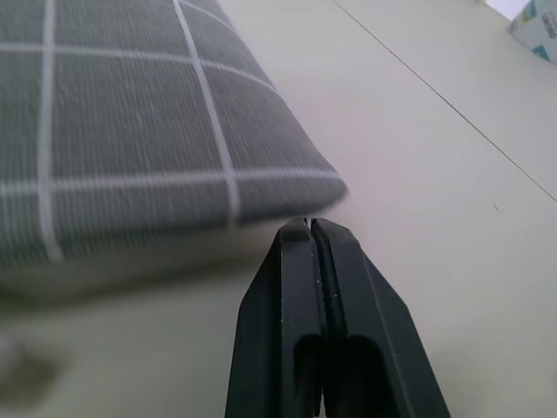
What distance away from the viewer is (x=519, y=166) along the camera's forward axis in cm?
20.9

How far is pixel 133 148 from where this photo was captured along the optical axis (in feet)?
0.240

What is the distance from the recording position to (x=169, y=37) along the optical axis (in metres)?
0.101

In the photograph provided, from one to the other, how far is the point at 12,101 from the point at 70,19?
0.111 ft

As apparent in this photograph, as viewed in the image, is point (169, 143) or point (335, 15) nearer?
point (169, 143)

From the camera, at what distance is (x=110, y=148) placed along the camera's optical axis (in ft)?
0.234

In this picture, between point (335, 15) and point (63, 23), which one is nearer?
point (63, 23)

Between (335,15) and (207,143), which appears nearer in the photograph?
(207,143)

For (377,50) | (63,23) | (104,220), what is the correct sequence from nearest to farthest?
1. (104,220)
2. (63,23)
3. (377,50)

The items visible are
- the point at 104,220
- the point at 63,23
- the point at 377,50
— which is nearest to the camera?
the point at 104,220

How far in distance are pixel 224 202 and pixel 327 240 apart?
0.91 inches

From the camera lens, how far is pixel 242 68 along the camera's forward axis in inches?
4.37

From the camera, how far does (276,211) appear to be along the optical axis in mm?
81

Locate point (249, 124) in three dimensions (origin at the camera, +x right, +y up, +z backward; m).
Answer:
(-0.008, 0.022, -0.091)

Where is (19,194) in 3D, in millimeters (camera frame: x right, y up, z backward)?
(-47, 3, -62)

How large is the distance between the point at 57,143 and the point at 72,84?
0.060 feet

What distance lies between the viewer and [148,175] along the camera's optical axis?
0.232ft

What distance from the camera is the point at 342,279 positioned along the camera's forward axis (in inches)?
2.59

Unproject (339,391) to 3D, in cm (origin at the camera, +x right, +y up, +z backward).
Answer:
(1.1, -3.3, -6.2)

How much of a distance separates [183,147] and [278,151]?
24 mm

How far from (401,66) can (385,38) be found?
4.2cm

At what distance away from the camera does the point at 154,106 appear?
0.268 feet

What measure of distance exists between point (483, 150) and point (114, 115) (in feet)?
0.677
